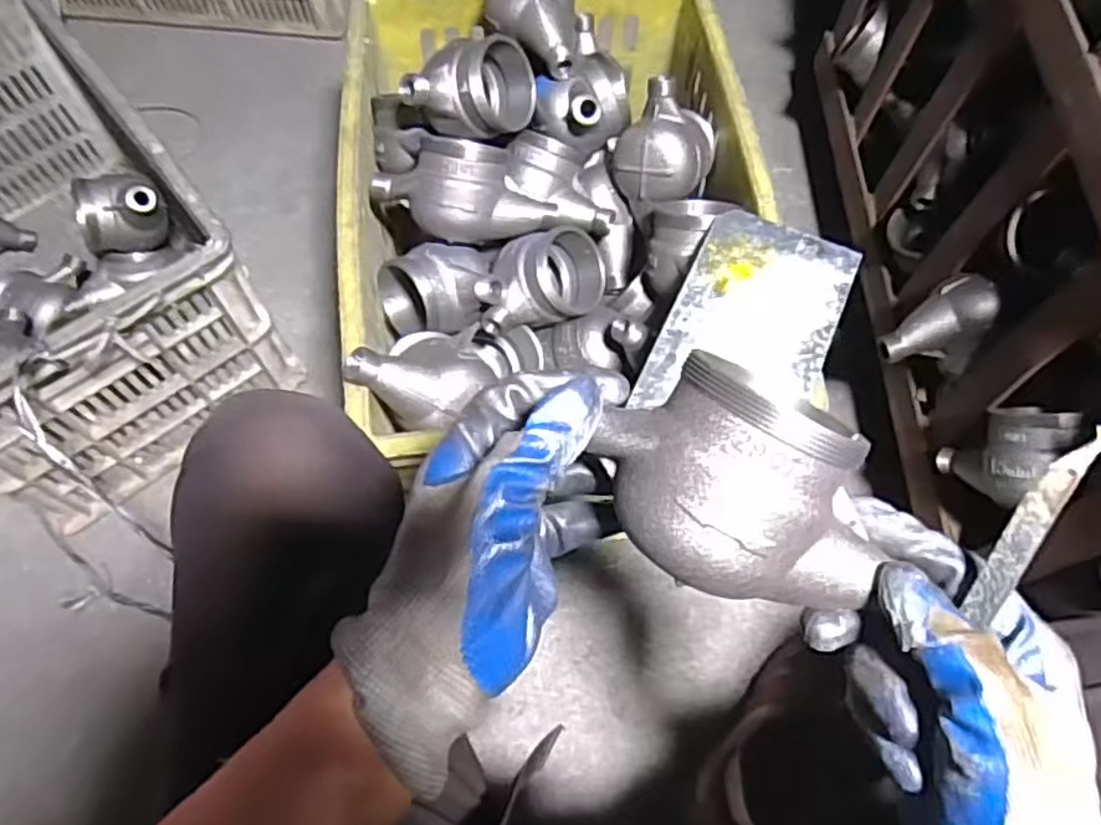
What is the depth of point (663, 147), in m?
0.672
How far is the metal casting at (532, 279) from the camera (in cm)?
69.5
